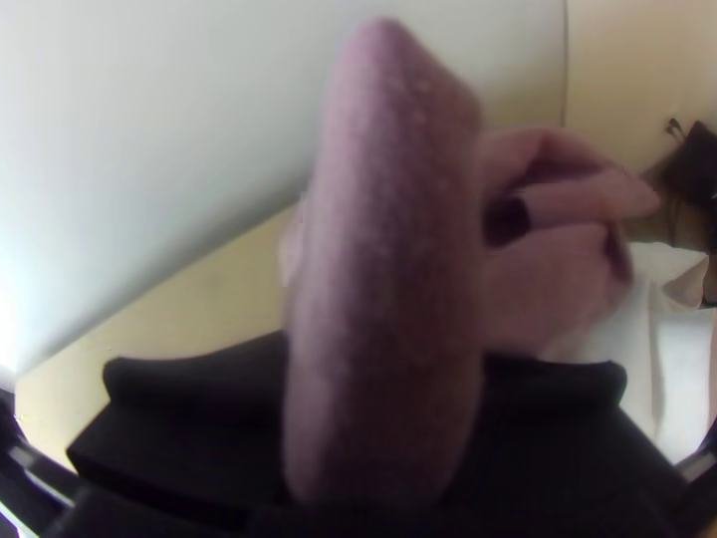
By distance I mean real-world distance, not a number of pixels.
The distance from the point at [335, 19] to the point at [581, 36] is 404 mm.
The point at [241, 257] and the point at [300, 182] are 167 mm apart.
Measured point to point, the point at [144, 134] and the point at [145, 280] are 306 mm apart.
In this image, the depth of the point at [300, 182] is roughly 482 mm.
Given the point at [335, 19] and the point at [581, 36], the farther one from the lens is the point at [581, 36].
